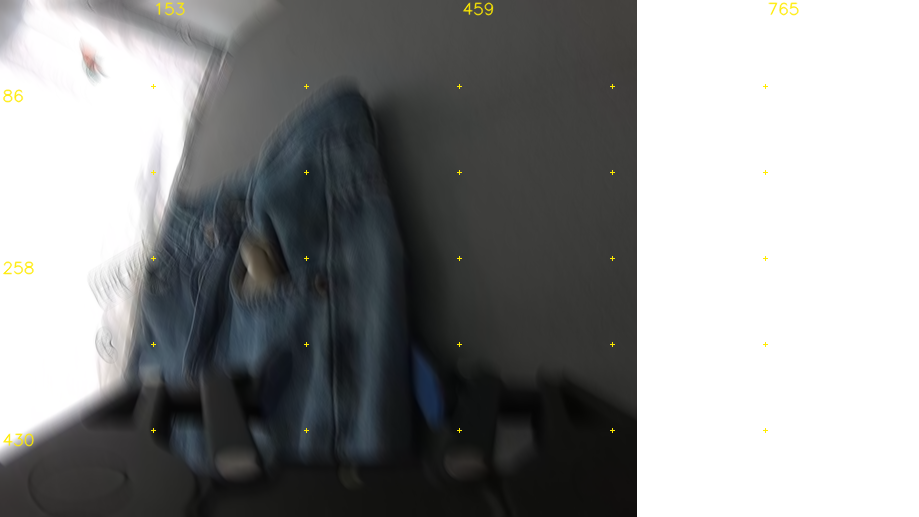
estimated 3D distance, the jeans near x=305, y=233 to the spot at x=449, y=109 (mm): 99
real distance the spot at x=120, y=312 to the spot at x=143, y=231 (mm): 135
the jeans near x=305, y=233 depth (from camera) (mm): 185
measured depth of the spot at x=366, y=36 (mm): 265
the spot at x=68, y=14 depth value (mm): 400
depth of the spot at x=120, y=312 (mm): 554
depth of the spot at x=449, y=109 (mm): 184
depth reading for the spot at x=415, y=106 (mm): 205
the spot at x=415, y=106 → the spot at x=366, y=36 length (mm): 105
